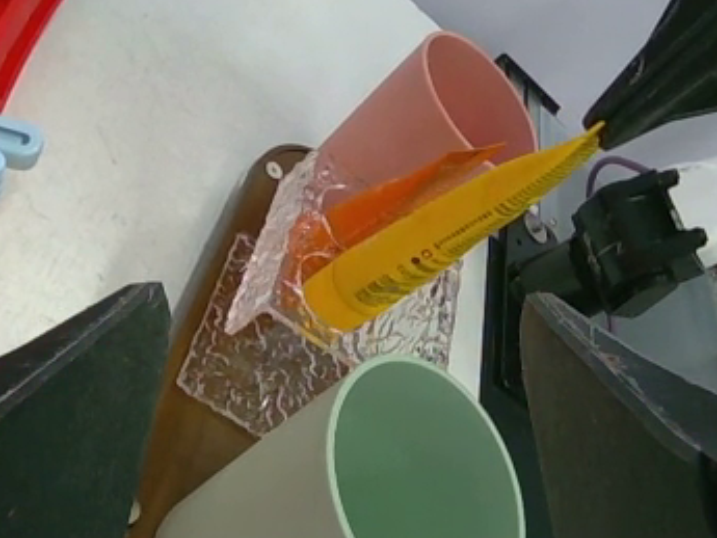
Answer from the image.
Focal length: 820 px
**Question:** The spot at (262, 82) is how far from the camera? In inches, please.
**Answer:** Maybe 22 in.

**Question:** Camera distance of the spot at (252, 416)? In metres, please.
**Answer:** It's about 0.38 m away.

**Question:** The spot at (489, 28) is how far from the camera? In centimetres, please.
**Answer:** I'd say 83 cm.

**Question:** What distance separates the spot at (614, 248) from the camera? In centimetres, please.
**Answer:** Somewhere near 57 cm.

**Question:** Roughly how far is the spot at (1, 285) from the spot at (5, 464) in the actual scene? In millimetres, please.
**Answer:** I get 297 mm.

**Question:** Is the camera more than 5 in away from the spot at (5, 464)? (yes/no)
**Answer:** No.

